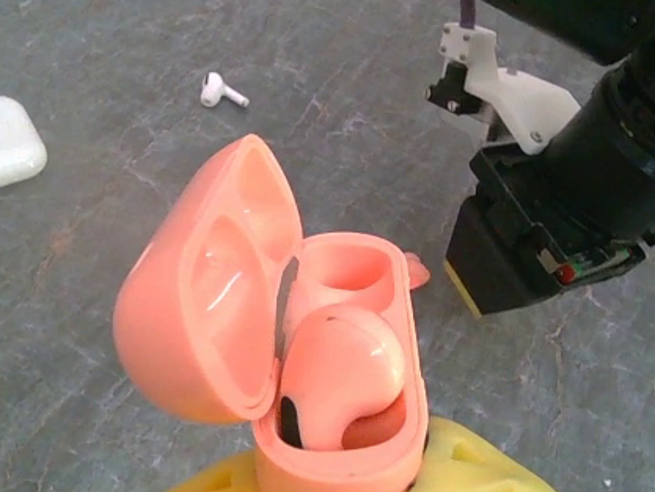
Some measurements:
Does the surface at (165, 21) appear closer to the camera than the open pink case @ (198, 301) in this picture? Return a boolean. false
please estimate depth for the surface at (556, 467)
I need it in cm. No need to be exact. 31 cm
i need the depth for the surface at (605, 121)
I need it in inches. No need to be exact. 9 in
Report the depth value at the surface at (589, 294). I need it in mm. 381 mm
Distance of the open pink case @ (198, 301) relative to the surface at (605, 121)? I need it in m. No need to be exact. 0.22 m
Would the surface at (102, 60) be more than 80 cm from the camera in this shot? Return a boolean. false
